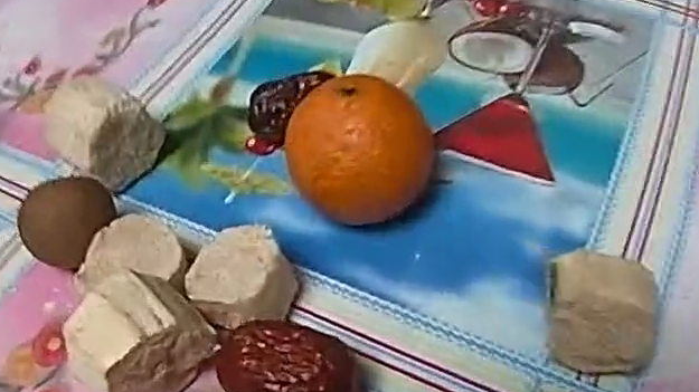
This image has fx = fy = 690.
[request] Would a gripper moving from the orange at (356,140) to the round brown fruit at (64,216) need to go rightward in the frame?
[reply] No.
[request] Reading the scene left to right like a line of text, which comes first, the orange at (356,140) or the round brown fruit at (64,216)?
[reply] The round brown fruit.
